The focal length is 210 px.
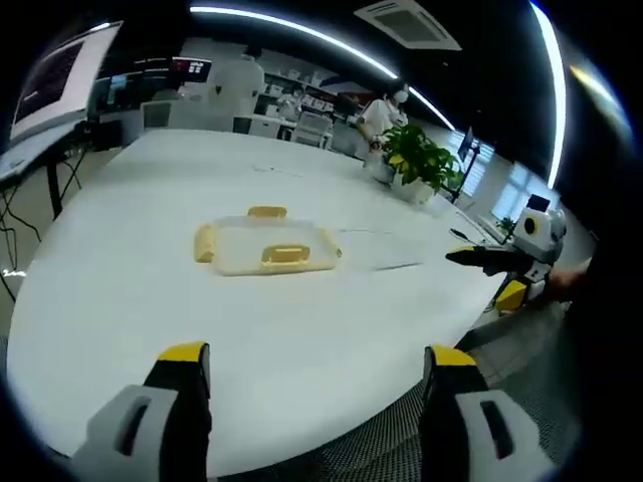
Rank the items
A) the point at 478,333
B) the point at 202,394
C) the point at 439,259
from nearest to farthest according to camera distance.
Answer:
the point at 202,394, the point at 478,333, the point at 439,259

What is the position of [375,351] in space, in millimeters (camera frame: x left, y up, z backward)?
(-62, -112, -207)

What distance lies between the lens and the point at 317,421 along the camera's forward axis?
131 mm

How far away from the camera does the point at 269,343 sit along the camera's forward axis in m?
0.18

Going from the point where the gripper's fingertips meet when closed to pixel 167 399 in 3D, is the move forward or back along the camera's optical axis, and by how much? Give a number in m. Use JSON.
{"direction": "back", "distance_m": 0.076}

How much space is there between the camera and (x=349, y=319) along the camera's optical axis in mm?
234

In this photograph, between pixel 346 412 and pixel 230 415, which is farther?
pixel 346 412

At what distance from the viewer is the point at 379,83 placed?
4394mm

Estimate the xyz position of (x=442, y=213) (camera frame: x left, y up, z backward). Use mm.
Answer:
(-678, 197, -1004)

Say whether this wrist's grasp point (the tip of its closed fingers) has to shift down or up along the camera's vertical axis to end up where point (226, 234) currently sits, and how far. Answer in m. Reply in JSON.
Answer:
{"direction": "up", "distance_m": 0.071}

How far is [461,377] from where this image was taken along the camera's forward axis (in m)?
0.07

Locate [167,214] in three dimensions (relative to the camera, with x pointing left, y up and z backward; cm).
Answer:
(23.5, 5.4, -26.6)

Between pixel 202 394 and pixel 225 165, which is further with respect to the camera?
pixel 225 165

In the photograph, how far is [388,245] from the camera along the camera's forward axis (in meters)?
0.42

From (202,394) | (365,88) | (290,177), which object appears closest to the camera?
(202,394)

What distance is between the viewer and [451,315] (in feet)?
1.00

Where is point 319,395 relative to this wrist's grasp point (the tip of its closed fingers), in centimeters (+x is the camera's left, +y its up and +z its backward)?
(-0.4, -7.5, -2.8)

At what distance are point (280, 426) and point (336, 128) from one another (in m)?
3.17

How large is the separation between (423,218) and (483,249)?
1.662 ft

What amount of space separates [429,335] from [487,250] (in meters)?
0.16

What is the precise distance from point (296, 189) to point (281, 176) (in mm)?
86

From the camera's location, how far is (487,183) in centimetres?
393.3

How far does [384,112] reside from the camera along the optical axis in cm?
130.4

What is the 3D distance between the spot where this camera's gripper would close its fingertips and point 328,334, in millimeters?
93

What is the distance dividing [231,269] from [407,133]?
0.86 metres

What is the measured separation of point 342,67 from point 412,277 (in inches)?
243.05
